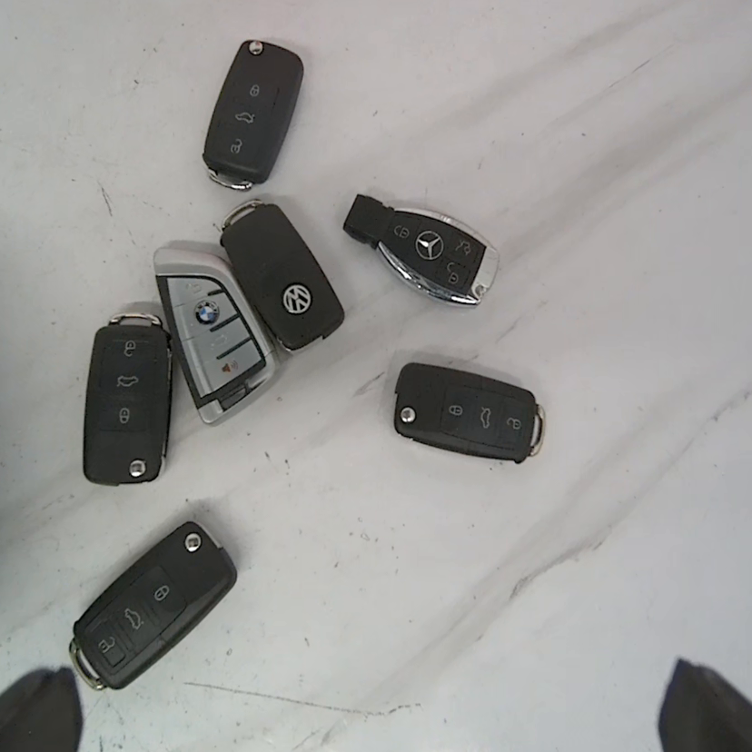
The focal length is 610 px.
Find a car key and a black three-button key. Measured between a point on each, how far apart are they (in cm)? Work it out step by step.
Car key: pixel (170, 588), depth ≈ 24.2 cm
Black three-button key: pixel (128, 407), depth ≈ 25.5 cm
Difference across the image ≈ 6.9 cm
Depth difference = 25.5 - 24.2 = 1.3 cm
Straight-line distance = √(difference across the image² + depth difference²) = √(6.9² + 1.3²) = 7.0 cm
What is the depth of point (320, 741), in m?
0.252
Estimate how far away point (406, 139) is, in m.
0.310
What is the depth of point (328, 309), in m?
0.272
